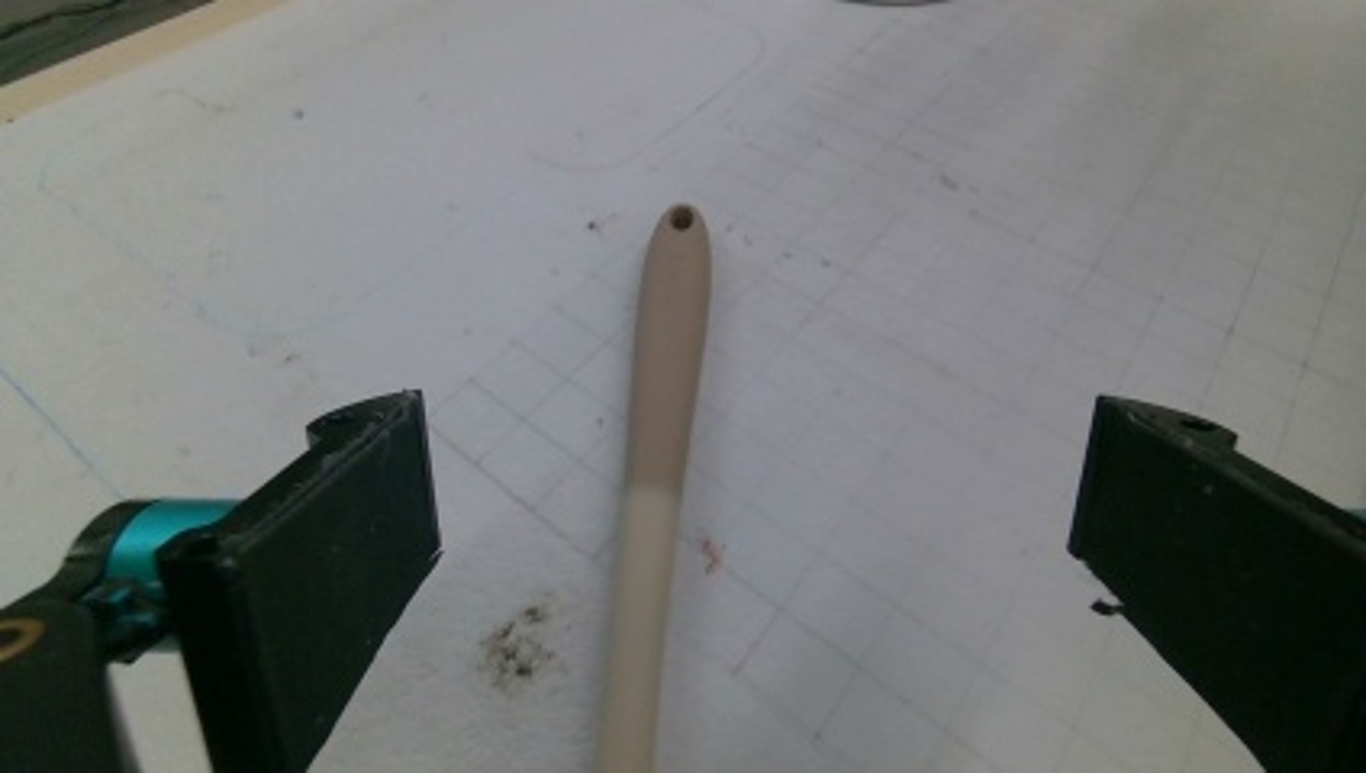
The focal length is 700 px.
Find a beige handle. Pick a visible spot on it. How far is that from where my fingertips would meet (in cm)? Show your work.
Where the fingertips would meet: pixel (742, 432), depth ~ 11.4 cm
Beige handle: pixel (674, 281), depth ~ 23.5 cm
Ahead = object depth - fingertip depth = 23.5 - 11.4 = 12.1 cm
Right of the fingertips ~ -1.2 cm
Down from the fingertips ~ -4.2 cm
Total distance = sqrt(ahead**2 + right**2 + down**2) = sqrt(12.1**2 + (-1.2)**2 + (-4.2)**2) = 12.9 cm
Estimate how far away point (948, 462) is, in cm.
21.0
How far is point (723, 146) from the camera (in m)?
0.297
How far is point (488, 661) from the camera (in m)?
0.176
